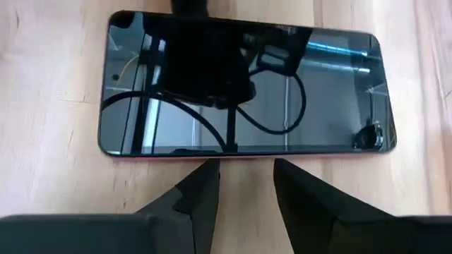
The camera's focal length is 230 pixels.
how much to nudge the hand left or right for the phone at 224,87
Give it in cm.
1.2 centimetres left
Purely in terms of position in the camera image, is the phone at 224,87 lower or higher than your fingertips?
higher
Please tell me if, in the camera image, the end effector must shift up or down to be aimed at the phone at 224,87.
up
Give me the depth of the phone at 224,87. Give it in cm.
10.9 centimetres
